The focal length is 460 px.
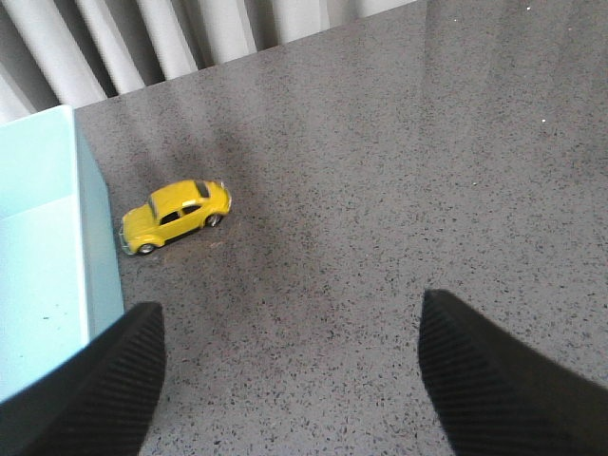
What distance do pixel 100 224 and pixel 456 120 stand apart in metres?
0.38

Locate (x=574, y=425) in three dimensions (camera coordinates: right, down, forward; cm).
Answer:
(3.6, 2.9, 6.3)

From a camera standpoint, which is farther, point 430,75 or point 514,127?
point 430,75

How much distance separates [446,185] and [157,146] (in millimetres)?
343

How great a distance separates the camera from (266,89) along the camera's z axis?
62.3 centimetres

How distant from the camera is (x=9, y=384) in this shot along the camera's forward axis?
1.217ft

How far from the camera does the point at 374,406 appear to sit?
31.8 cm

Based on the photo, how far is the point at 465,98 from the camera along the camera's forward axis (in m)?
0.54

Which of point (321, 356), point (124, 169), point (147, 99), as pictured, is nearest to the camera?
point (321, 356)

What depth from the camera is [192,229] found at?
454 mm

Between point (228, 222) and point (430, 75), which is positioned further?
point (430, 75)

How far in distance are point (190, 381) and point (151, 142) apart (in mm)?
327

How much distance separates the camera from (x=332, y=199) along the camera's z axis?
0.46m

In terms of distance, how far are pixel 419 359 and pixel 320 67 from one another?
57.5 centimetres

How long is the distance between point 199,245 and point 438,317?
1.216 feet

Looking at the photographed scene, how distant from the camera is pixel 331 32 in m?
0.71

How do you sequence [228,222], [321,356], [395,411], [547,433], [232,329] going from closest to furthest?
1. [547,433]
2. [395,411]
3. [321,356]
4. [232,329]
5. [228,222]

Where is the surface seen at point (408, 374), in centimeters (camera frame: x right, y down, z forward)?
(7.3, 11.8, 33.0)

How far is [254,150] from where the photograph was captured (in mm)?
537

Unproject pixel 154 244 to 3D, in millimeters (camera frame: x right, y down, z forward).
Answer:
(-142, 36, 441)

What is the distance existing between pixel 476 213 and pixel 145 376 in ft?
1.23

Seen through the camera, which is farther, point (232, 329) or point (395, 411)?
point (232, 329)

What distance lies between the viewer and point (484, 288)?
0.37 meters
